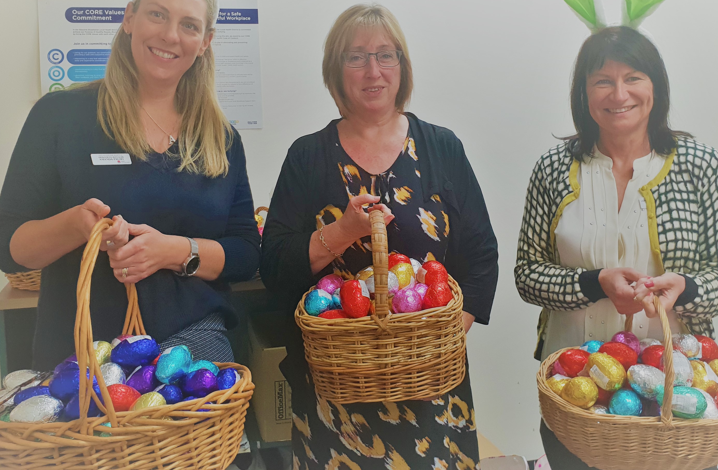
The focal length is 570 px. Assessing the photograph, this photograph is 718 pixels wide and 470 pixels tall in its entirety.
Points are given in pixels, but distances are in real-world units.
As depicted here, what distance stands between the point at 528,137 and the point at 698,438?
2.98 ft

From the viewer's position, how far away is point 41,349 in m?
1.35

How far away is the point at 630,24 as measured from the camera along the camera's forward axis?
63.0 inches

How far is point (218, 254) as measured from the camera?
1388mm

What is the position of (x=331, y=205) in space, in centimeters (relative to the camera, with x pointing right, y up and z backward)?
(-7, 7, -148)

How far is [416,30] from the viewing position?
1.60 meters

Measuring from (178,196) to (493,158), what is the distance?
0.89 meters

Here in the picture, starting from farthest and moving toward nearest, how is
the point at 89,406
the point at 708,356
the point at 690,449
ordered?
1. the point at 708,356
2. the point at 690,449
3. the point at 89,406

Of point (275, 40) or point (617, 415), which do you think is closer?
point (617, 415)

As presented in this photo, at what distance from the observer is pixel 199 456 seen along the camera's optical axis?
1087 millimetres

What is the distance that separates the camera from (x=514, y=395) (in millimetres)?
1703

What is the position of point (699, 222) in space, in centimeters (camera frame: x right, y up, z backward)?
(93, 3, -155)

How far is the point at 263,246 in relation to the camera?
1483 millimetres

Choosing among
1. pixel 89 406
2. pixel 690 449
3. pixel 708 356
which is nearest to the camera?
pixel 89 406

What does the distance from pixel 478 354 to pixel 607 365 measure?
0.41 meters

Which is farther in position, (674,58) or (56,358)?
(674,58)

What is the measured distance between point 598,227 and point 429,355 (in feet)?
2.22

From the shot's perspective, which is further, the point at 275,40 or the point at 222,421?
the point at 275,40

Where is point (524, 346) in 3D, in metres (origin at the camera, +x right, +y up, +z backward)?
(0.50, -0.34, -1.72)

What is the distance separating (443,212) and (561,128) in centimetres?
50

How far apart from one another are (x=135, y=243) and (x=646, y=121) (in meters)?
1.37

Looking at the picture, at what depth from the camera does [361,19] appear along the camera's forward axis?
4.95ft

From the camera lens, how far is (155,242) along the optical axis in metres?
1.31
